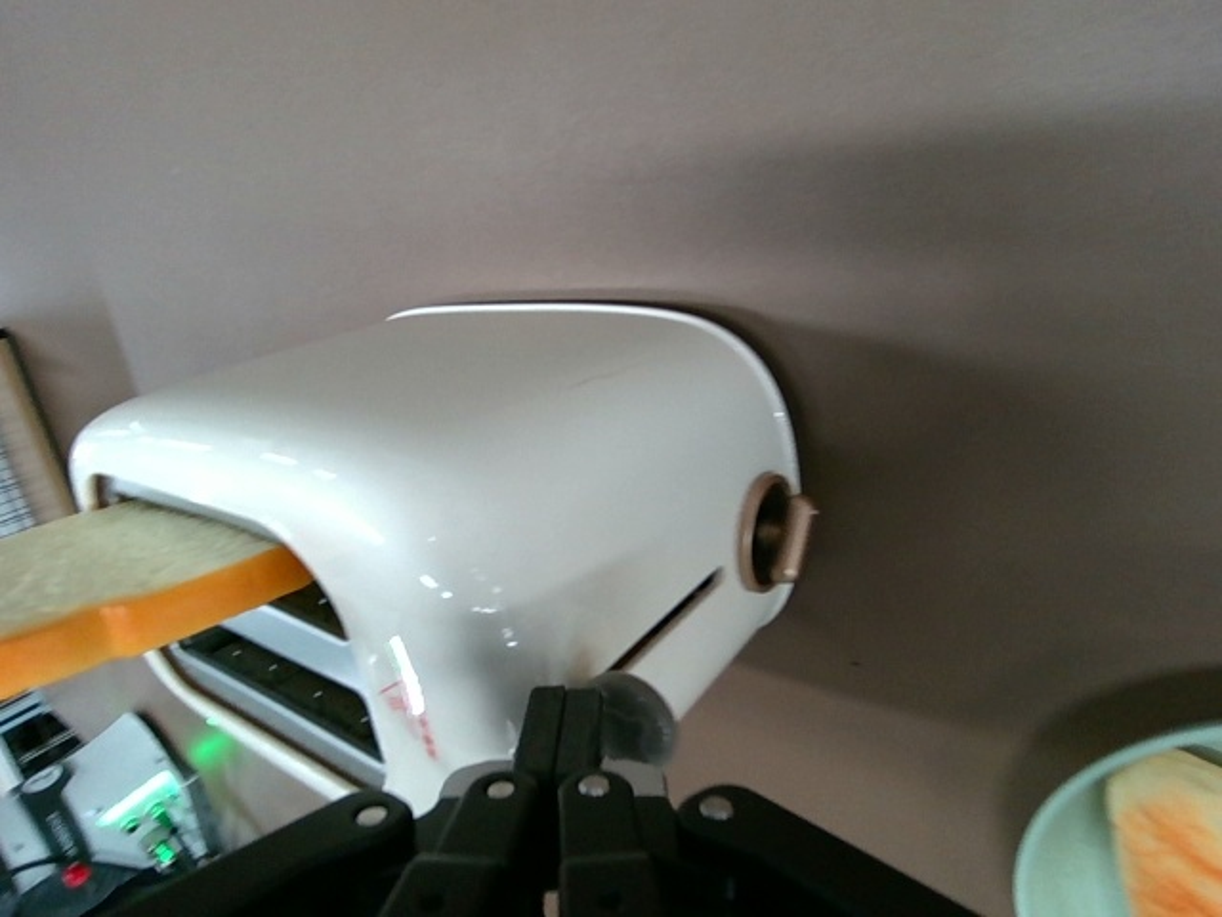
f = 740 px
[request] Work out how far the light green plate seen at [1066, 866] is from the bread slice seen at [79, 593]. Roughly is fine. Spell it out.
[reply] Thirty-two centimetres
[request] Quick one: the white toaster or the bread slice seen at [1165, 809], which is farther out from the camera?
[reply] The bread slice
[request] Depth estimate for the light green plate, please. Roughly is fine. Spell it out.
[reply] Twenty-five centimetres
